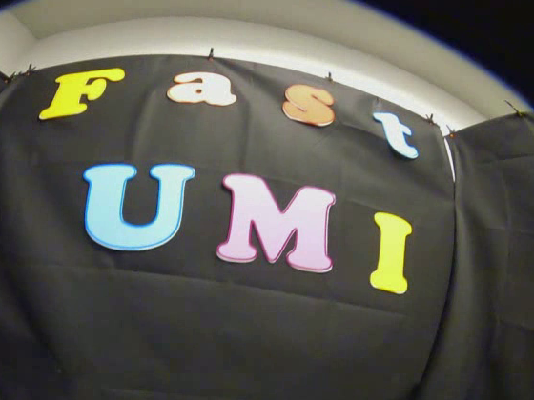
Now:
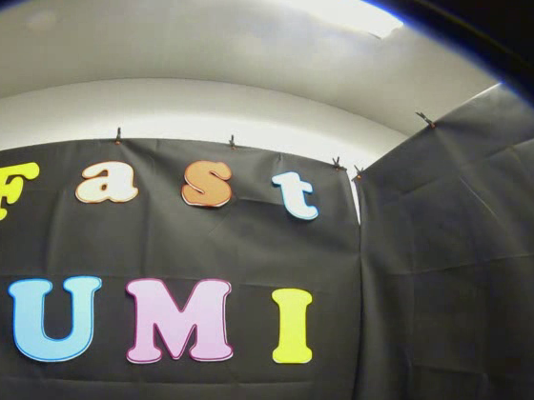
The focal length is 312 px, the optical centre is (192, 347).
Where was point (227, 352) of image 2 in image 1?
[326, 265]
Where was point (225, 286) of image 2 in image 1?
[329, 196]
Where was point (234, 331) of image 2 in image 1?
[335, 244]
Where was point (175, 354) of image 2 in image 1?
[271, 257]
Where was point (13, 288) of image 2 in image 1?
[90, 172]
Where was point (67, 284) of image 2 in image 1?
[154, 171]
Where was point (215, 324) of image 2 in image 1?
[317, 232]
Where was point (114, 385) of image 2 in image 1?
[198, 283]
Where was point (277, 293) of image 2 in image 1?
[379, 216]
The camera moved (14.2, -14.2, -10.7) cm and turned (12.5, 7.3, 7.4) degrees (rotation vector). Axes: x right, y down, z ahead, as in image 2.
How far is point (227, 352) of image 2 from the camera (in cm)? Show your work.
Same point in image 1: (326, 265)
Lens distortion: too large to triangulate
Estimated depth ≈ 104.1 cm
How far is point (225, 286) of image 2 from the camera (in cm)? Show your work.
Same point in image 1: (329, 196)
Lens distortion: too large to triangulate
Estimated depth ≈ 106.5 cm
